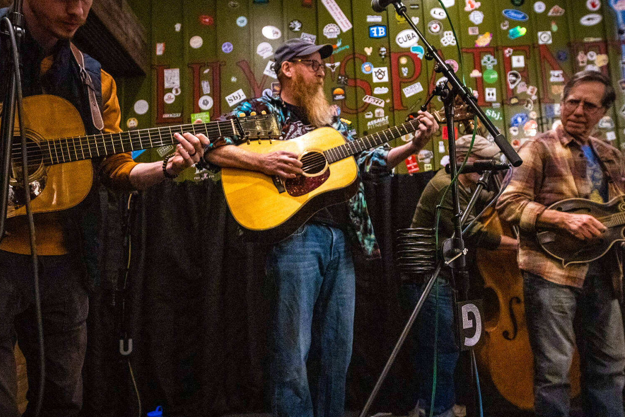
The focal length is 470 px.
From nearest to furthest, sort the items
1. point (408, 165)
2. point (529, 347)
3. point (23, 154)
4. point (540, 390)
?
point (23, 154) → point (540, 390) → point (529, 347) → point (408, 165)

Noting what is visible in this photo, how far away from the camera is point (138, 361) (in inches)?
131

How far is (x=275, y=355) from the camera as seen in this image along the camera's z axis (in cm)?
216

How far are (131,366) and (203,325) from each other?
0.52 metres

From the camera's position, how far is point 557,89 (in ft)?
14.1

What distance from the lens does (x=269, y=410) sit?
11.1 ft

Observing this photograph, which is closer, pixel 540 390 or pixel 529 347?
pixel 540 390

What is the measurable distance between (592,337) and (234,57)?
12.0 feet

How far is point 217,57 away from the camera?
14.7 ft

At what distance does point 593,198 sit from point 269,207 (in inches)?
63.3

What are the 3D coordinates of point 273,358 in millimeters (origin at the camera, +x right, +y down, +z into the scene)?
(-175, 685, 2173)

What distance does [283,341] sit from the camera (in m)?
2.16

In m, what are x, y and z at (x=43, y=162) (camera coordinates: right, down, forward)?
(-0.90, -0.15, 1.61)

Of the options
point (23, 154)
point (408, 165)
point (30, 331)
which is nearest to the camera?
point (23, 154)

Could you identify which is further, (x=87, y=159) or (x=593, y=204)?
(x=593, y=204)

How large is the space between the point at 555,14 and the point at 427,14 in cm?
122

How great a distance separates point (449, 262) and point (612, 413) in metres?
1.32

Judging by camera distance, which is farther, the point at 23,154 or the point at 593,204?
the point at 593,204

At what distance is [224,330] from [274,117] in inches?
71.7

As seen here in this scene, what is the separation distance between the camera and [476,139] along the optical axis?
310 centimetres

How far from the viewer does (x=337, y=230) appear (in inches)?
93.2

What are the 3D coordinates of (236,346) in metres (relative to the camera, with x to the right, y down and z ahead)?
(-0.54, 0.99, 3.43)

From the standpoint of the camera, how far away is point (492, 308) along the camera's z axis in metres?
3.01
